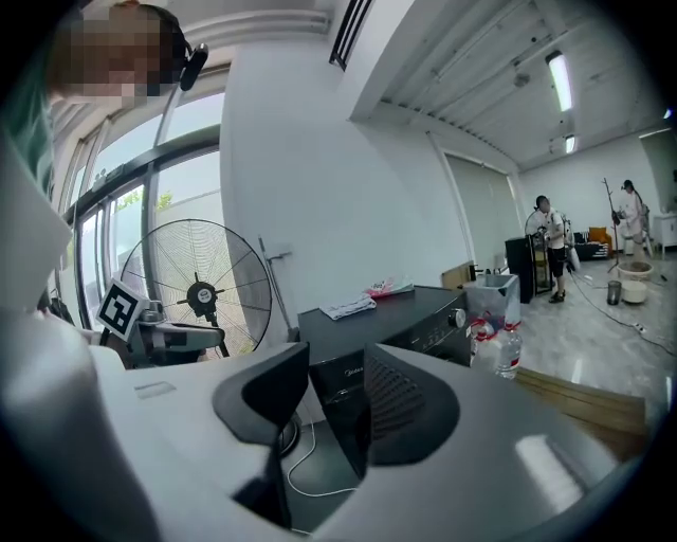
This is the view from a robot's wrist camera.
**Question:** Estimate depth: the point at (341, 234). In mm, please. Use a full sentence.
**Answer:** The distance between the lens and the point at (341, 234) is 1160 mm.

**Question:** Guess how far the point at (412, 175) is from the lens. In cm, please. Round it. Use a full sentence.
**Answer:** The camera sees the point at (412, 175) at a depth of 139 cm.

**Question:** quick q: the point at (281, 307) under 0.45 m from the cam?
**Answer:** No

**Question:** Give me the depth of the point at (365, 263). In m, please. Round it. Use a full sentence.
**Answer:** Measured from the camera, the point at (365, 263) is 1.20 m away.

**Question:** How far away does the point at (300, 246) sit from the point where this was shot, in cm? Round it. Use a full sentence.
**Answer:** The distance between the lens and the point at (300, 246) is 108 cm.

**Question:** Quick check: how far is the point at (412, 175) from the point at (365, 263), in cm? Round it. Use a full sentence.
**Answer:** The distance separating the point at (412, 175) and the point at (365, 263) is roughly 105 cm.

